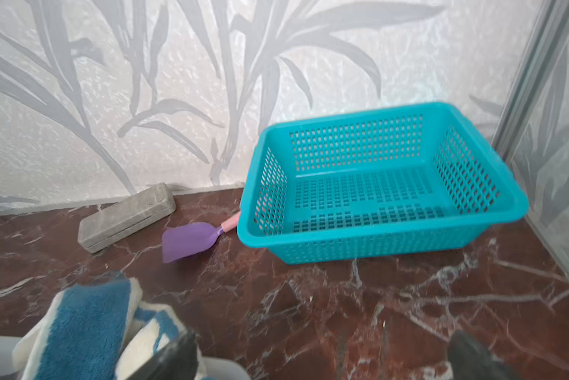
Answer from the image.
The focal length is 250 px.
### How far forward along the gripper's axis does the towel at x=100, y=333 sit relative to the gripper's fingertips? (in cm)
7.8

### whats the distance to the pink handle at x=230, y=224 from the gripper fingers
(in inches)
15.5

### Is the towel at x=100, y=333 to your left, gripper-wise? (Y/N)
Y.

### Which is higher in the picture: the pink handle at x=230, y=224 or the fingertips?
The pink handle at x=230, y=224.

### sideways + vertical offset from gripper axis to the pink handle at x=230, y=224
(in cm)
left by 15.7; down by 15.8

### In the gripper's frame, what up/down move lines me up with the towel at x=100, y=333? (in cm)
down by 9.9

